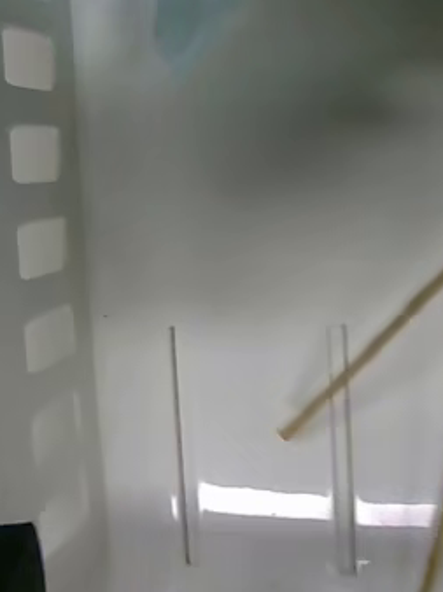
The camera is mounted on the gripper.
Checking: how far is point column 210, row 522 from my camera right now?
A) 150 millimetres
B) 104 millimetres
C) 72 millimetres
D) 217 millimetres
D
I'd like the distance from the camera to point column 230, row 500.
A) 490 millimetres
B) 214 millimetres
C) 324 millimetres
B
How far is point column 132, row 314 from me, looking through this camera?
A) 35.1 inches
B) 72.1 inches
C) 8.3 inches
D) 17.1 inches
C
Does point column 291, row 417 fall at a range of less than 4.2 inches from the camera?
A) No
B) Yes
A
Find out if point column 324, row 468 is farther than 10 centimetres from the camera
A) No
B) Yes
B
